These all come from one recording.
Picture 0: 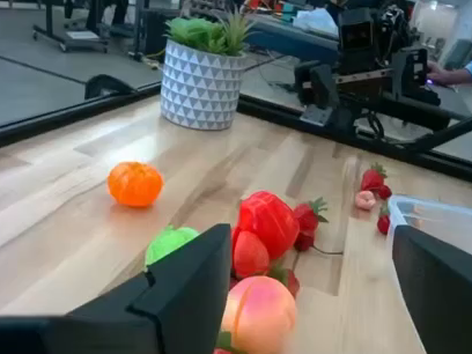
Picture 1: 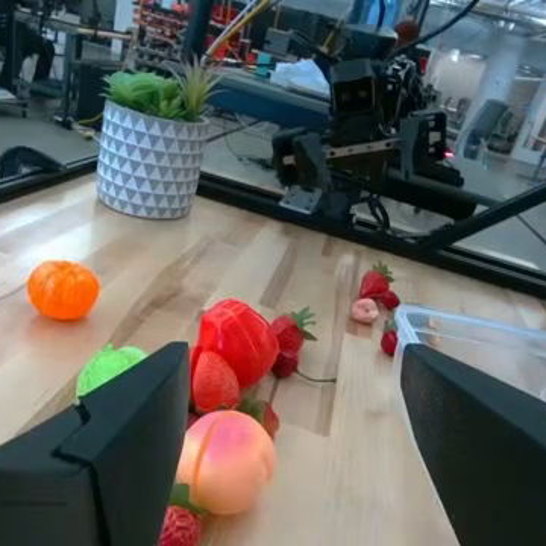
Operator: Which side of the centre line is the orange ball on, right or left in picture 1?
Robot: left
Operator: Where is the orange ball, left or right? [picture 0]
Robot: left
